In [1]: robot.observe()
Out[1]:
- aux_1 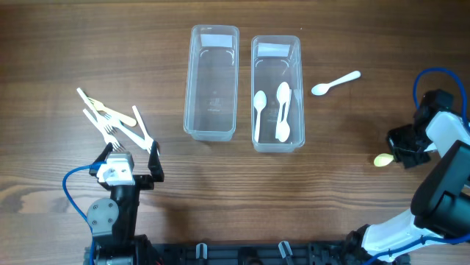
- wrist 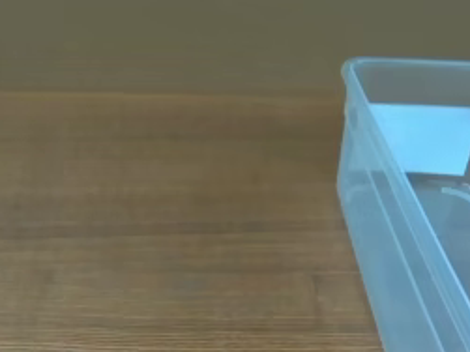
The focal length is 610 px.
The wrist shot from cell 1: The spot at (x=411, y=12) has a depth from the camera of 0.599 m.
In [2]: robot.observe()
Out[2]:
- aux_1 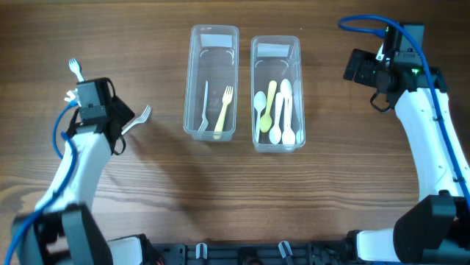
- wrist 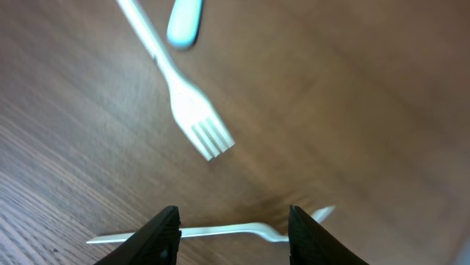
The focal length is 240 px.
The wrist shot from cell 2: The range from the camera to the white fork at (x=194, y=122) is 0.175 m.
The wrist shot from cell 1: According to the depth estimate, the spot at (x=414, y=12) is 0.599 m from the camera.
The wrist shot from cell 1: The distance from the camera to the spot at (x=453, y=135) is 0.467 m.
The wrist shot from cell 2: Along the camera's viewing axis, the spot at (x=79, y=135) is 0.162 m out.
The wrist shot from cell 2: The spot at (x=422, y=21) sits 0.228 m from the camera.
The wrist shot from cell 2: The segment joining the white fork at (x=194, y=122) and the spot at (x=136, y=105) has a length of 0.043 m.
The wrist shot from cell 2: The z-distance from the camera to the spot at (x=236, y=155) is 0.179 m.
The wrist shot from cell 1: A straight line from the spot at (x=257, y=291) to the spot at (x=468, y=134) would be 0.211 m long.
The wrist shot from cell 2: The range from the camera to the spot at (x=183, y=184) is 0.170 m.
